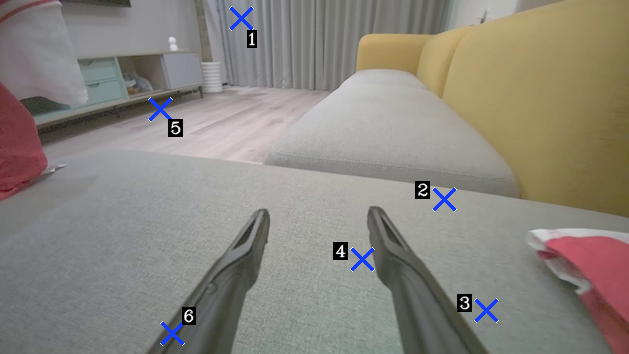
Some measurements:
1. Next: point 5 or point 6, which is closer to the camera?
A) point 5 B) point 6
B
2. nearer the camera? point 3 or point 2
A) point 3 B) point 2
A
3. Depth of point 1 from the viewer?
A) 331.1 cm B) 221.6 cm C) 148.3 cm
A
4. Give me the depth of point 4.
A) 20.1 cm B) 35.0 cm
A
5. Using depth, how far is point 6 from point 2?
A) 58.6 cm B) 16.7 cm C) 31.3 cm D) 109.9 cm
C
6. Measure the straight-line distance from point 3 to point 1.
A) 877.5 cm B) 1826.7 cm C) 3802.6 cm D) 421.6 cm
D
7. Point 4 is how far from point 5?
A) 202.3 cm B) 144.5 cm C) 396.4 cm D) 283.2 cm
D
